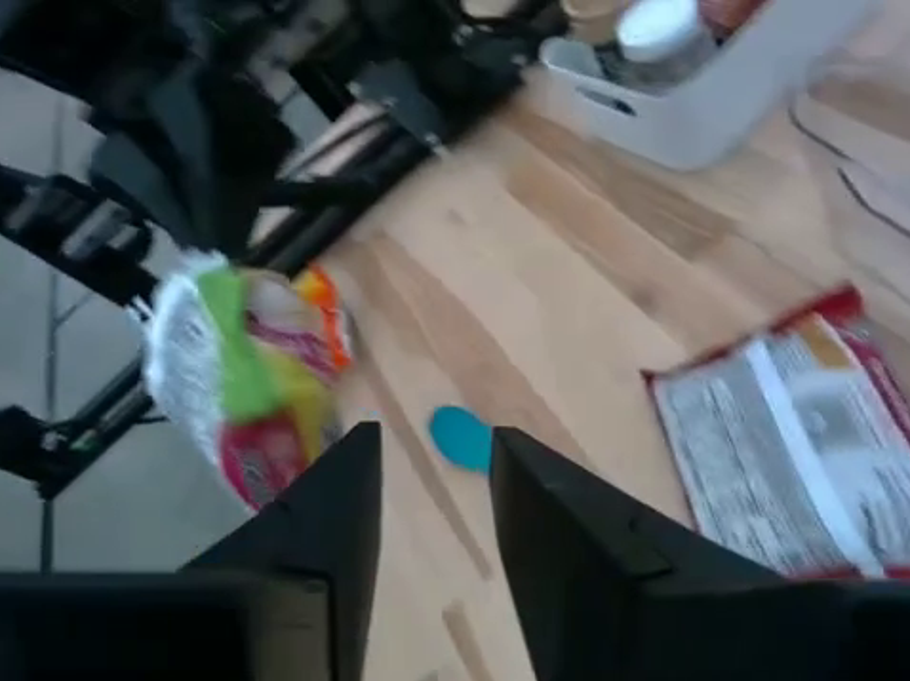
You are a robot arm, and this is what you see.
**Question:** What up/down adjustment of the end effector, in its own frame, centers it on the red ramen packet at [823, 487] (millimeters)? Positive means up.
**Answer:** -100

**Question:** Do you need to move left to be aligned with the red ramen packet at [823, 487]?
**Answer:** nope

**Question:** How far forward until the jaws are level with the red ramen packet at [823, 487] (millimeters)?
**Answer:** 140

